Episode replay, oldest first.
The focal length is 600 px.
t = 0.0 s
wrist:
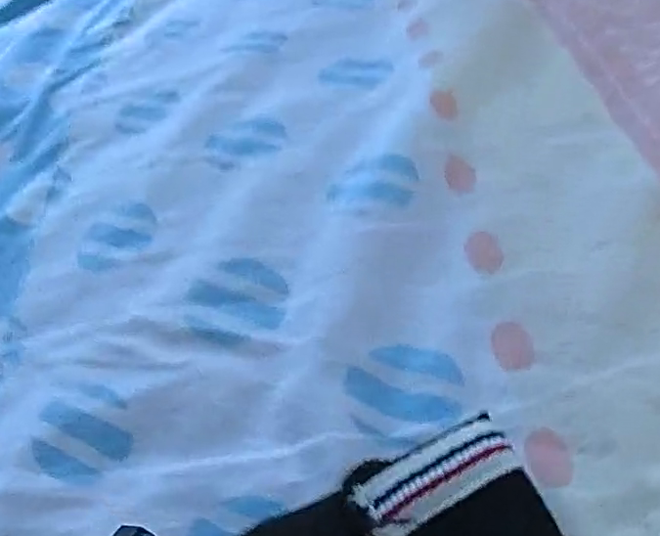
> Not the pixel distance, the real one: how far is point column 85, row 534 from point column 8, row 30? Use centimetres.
Approximately 38.5 cm.
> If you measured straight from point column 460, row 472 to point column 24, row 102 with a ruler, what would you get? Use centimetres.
Estimated: 28.3 cm.
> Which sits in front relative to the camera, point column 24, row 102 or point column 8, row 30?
Closer: point column 24, row 102
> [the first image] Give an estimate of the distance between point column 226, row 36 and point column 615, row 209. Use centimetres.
It's about 19.8 cm.
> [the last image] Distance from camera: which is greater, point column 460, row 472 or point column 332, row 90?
That's point column 332, row 90.
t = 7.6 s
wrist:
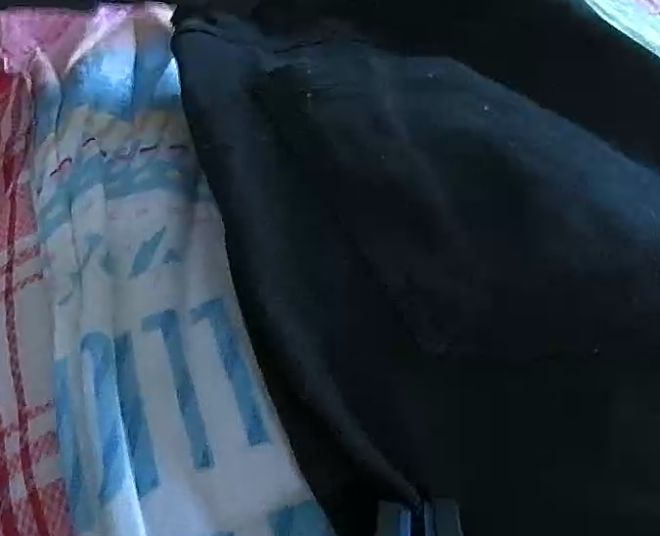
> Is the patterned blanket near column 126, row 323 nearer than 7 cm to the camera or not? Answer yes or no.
no
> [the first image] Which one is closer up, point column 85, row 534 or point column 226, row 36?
The nearer one is point column 85, row 534.
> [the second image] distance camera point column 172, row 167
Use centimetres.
Its depth is about 20.7 cm.
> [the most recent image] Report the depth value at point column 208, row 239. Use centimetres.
About 18.0 cm.
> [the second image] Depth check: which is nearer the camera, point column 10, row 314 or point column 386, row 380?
That's point column 386, row 380.
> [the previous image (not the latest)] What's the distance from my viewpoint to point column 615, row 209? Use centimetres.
I'd estimate 16.9 cm.
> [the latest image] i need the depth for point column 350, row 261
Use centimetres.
15.0 cm, roughly.
